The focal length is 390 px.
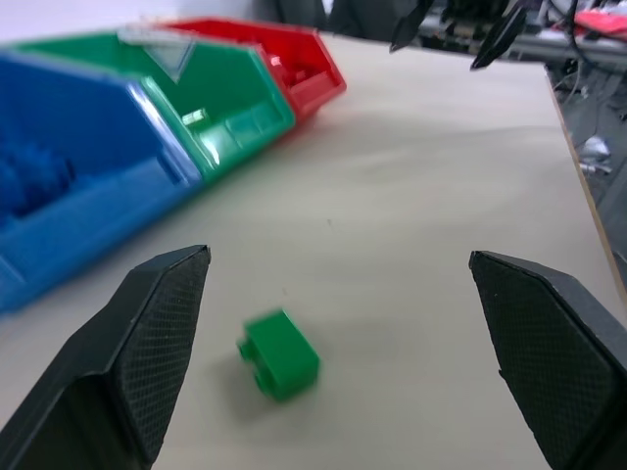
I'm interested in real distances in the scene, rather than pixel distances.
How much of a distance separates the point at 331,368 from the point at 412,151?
0.764ft

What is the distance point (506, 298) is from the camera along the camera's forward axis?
86 millimetres

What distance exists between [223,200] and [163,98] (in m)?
0.071

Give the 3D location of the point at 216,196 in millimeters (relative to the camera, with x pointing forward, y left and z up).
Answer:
(258, 66, 27)

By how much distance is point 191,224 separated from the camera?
0.230 metres

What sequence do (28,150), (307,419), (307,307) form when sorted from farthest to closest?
(28,150) > (307,307) > (307,419)

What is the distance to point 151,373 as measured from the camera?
0.066 m

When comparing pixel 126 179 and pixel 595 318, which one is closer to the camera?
pixel 595 318

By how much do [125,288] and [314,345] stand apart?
10.6 cm

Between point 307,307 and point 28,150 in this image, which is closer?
point 307,307

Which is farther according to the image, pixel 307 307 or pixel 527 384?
pixel 307 307

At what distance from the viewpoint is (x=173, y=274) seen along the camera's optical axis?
3.05 inches

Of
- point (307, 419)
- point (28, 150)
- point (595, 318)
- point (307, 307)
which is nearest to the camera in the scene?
point (595, 318)

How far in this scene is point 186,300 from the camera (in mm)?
84

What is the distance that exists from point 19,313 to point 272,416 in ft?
0.414

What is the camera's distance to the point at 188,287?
85 millimetres

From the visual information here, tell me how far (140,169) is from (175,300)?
13.5cm

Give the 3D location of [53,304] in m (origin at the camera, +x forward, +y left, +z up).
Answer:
(0.175, 0.120, -0.031)

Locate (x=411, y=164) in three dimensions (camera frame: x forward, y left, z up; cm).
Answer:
(31.0, -7.9, 5.8)

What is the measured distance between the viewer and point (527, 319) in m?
0.077

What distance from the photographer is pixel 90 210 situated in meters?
0.167

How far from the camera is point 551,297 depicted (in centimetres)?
7.0

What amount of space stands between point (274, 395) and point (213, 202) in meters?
0.147
